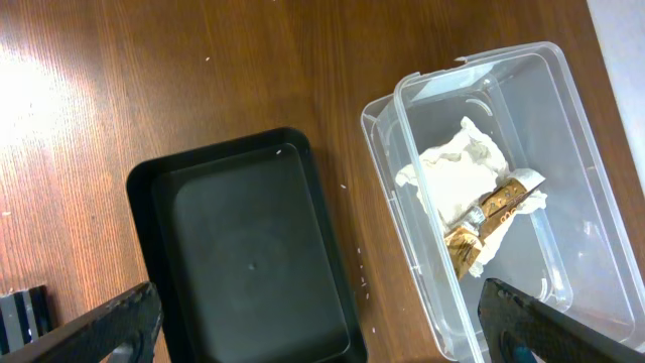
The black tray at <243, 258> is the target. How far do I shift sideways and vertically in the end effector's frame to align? 9.0 cm left, 16.4 cm down.
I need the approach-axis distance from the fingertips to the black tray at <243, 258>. 21.8 cm.
